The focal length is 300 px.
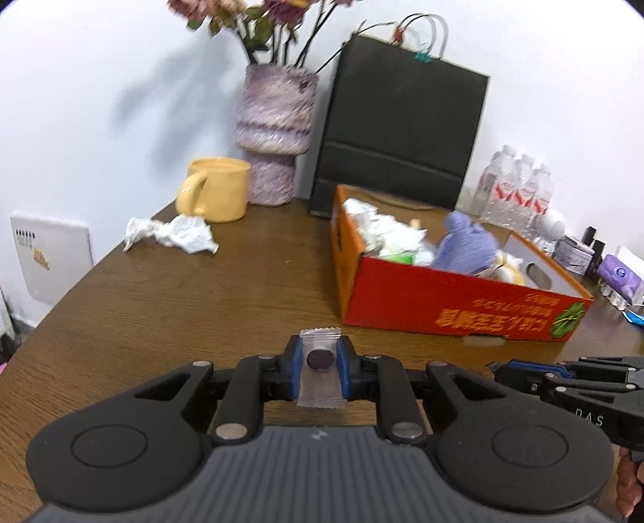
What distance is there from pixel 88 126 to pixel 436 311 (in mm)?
804

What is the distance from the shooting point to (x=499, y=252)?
0.358 m

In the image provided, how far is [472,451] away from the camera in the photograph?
47 mm

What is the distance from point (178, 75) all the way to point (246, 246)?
441 mm

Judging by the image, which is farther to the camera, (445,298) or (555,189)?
(555,189)

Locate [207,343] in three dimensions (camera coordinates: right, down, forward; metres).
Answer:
(-0.086, 0.056, 0.214)

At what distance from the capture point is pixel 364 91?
41.8 centimetres

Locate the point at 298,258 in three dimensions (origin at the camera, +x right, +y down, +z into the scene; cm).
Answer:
(-2.6, -1.4, 36.0)

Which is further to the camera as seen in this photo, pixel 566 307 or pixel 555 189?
pixel 555 189

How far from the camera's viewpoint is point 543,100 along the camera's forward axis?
48.0 cm

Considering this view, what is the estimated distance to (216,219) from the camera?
40.7 centimetres

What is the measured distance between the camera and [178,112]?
1.695 ft

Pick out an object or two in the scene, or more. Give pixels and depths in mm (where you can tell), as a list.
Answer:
- black paper bag (403, 133): 449 mm
- yellow mug (217, 189): 385 mm
- red cardboard box (455, 310): 255 mm
- small clear packet (321, 390)

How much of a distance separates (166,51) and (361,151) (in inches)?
18.67

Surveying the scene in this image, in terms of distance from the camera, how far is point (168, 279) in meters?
0.272

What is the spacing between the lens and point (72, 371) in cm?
15.1

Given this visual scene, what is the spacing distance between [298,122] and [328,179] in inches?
4.25

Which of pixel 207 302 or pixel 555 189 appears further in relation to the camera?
pixel 555 189
